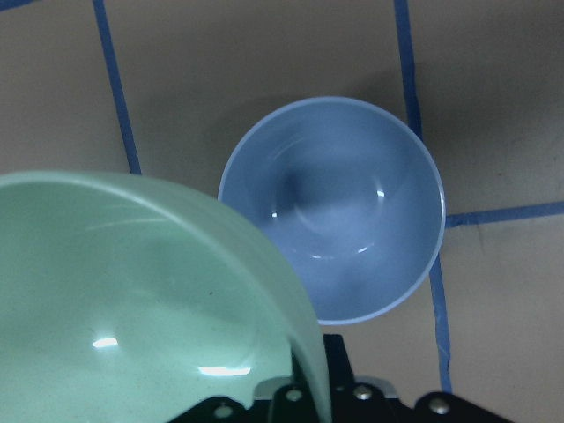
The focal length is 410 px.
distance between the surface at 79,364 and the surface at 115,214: 2.9 inches
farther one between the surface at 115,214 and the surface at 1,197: the surface at 115,214
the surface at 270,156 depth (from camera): 11.9 inches
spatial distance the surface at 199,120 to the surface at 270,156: 3.3 inches
